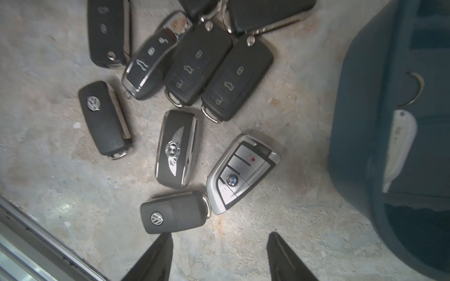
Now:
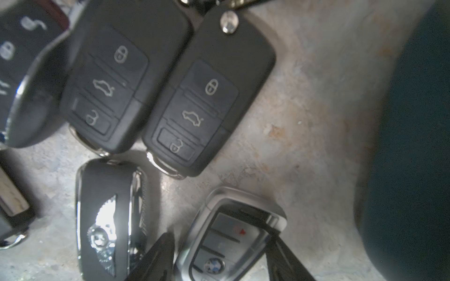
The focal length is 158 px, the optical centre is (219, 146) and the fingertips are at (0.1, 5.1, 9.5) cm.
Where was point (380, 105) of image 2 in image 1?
[337, 87]
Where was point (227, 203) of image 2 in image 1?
[246, 139]
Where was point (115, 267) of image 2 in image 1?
[176, 170]
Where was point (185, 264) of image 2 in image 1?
[215, 175]
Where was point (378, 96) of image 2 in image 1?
[337, 83]
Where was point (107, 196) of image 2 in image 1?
[179, 126]
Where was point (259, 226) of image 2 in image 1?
[263, 158]
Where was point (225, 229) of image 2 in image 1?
[243, 156]
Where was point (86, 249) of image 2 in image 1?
[162, 157]
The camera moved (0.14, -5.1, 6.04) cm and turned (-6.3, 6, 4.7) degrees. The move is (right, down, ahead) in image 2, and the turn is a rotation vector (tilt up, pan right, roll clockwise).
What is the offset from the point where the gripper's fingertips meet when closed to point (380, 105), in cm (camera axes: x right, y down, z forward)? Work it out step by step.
Same point in image 1: (337, 87)
Lens distortion: small
Without the rotation = (337, 87) rotated by (6.3, -6, -4.7) degrees = (312, 62)
Shift in x = 312 − 380 = -68 px
Pixels from centre = 312 − 219 = 93 px
Depth = (focal length × move right − pixels from centre × move ahead) ÷ shift = (158 × 0.14 − 93 × 6.04) ÷ (-68) = (22.12 − 561.72) ÷ (-68) = -539.6 ÷ (-68) = 7.9 cm
Right of the camera = (x − centre x) × depth ÷ focal length = (380 − 219) × 7.9 ÷ 158 = 8.1 cm
Down from the camera = (y − centre y) × depth ÷ focal length = (105 − 146) × 7.9 ÷ 158 = -2.1 cm
Offset = (right, down, depth) − fingertips = (8.1, -2.1, 7.9) − (0.1, 5.1, 9.5) = (8.0, -7.2, -1.6) cm
Between the fingers? no
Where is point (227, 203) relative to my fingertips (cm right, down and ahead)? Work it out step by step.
Same point in image 1: (246, 139)
Lens distortion: small
Without the rotation = (246, 139) rotated by (6.3, -6, -4.7) degrees = (228, 120)
Shift in y = 120 − 203 = -83 px
Pixels from centre = 120 − 146 = -26 px
Depth = (focal length × move down − pixels from centre × move ahead) ÷ shift = (158 × (-5.1) − (-26) × 6.04) ÷ (-83) = (-805.8 − (-157.04)) ÷ (-83) = -648.76 ÷ (-83) = 7.8 cm
Right of the camera ≈ 0.4 cm
Down from the camera ≈ 2.6 cm
Offset = (right, down, depth) − fingertips = (0.4, 2.6, 7.8) − (0.1, 5.1, 9.5) = (0.3, -2.5, -1.7) cm
Between the fingers? no
